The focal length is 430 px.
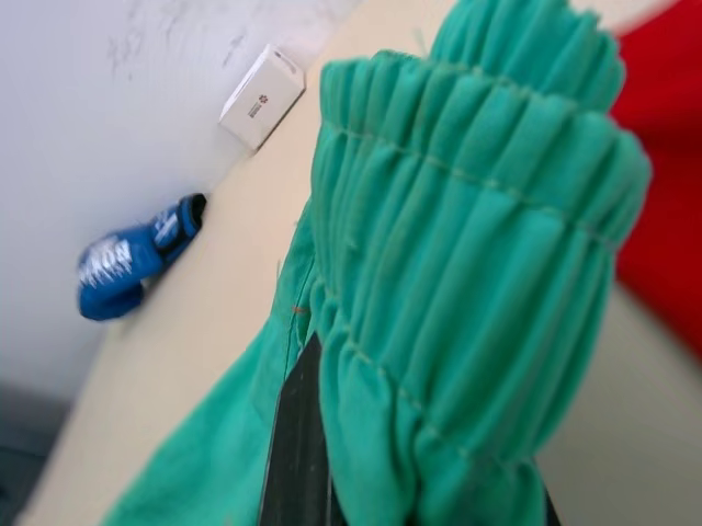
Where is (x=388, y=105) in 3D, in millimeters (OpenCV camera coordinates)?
(6, -23, 64)

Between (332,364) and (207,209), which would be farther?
(207,209)

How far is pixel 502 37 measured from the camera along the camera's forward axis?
59 mm

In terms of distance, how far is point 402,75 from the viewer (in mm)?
63

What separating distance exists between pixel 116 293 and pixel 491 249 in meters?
0.78

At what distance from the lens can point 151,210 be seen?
78.9 centimetres

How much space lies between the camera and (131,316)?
815mm

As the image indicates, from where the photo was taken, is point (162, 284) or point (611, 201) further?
point (162, 284)

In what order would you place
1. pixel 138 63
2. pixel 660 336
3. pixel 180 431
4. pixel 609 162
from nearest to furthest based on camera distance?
pixel 609 162 → pixel 660 336 → pixel 180 431 → pixel 138 63

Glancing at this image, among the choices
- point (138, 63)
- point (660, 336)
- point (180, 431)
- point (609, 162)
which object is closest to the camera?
point (609, 162)

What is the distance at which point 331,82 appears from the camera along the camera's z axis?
7.4 cm

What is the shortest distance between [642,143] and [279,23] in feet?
2.00

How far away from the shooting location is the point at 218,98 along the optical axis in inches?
27.07

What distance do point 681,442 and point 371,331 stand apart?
0.323 ft

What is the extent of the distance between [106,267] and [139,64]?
0.33 metres

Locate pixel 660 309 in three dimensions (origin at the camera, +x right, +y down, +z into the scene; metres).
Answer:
(0.091, 0.015, 0.125)

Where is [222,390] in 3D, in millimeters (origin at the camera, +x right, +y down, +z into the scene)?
(-74, 75, 246)

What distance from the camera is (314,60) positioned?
65.9cm

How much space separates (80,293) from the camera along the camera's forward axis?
0.72 meters

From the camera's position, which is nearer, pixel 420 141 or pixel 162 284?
pixel 420 141

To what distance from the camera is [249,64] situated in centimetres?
66.3

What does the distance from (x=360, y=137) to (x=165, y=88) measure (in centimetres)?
71.6
